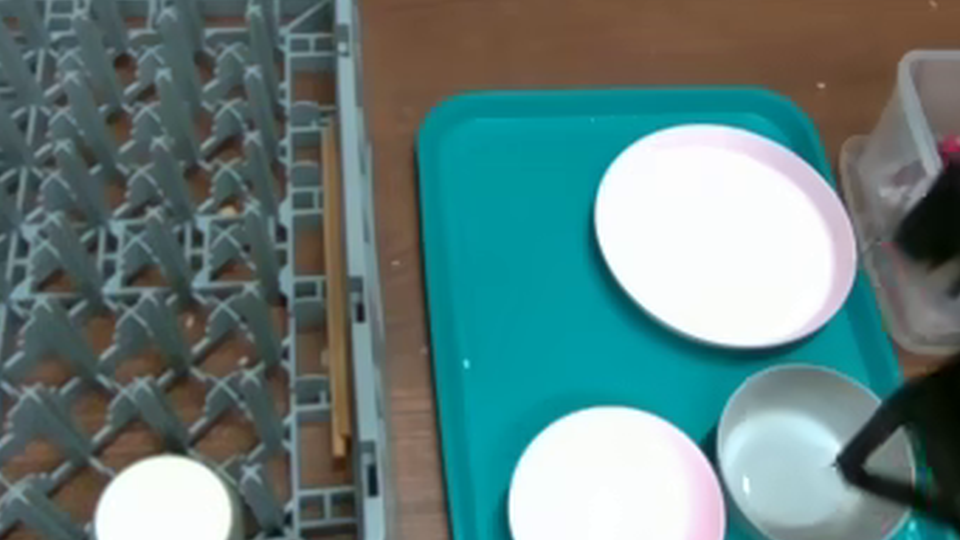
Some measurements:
Looking at this photo, what's the depth of the plate @ column 724, row 232?
Answer:
about 653 millimeters
Hey, how wide's the plate @ column 724, row 232?
Answer:
about 187 millimeters
